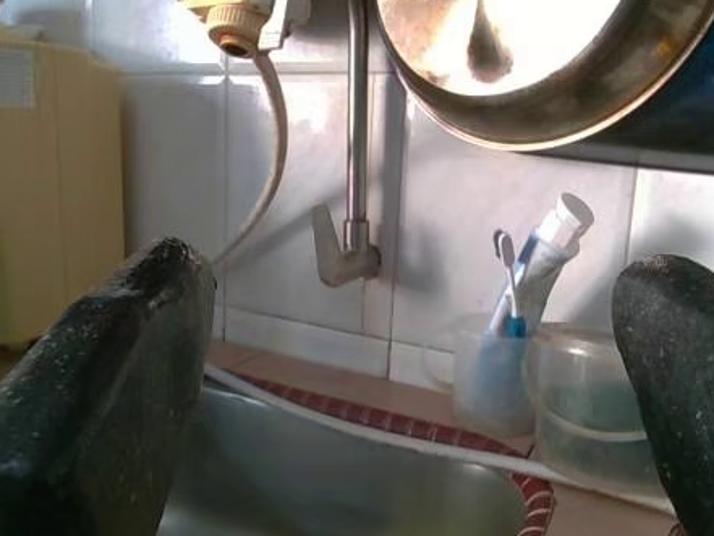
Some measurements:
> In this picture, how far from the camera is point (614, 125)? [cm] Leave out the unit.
43.4
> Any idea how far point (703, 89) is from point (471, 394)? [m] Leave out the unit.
0.266
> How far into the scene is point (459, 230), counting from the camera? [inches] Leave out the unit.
21.8
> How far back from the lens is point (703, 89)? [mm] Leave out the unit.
408
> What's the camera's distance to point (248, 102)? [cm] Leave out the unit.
63.2
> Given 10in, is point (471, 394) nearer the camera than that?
No.
